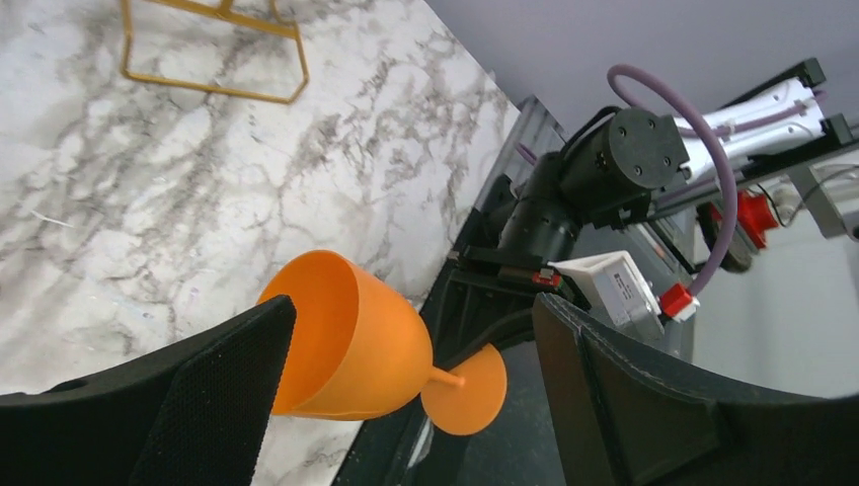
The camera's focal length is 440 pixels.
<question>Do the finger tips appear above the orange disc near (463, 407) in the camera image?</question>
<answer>Yes.</answer>
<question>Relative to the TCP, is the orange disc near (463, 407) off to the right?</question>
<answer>Yes</answer>
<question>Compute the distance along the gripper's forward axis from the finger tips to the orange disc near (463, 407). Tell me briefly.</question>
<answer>Around 0.038 meters forward.</answer>
